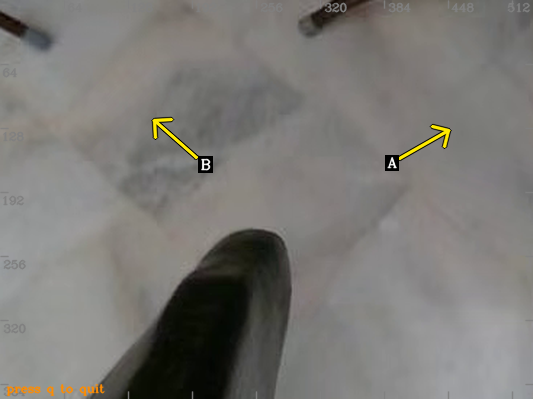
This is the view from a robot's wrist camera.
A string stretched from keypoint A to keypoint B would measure 380 mm.
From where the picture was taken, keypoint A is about 700 mm away.
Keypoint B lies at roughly 797 mm from the camera.
